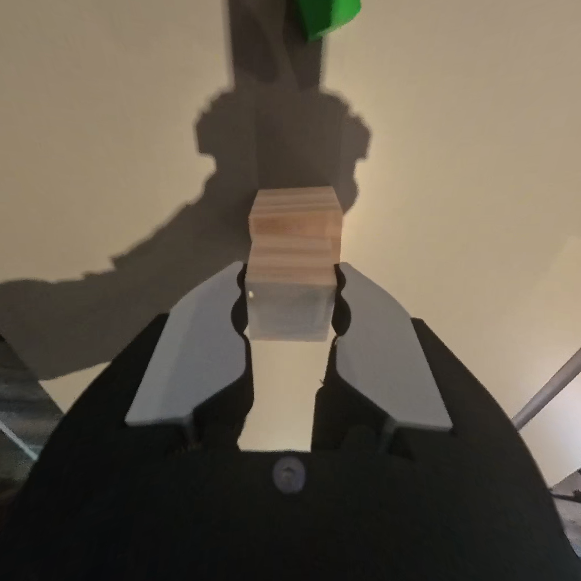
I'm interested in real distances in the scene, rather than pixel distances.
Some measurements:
point column 73, row 148–point column 91, row 104 distance:
0.03 m
point column 73, row 148 camera depth:
0.17 m
Euclidean point column 421, row 288–point column 82, row 219:
0.27 m
farther object (point column 293, row 389 | point column 91, row 104):
point column 293, row 389
point column 421, row 288 z-depth:
0.23 m
estimated 3D distance, point column 123, row 343 to point column 293, row 389:
0.19 m
depth of point column 123, row 343:
0.28 m
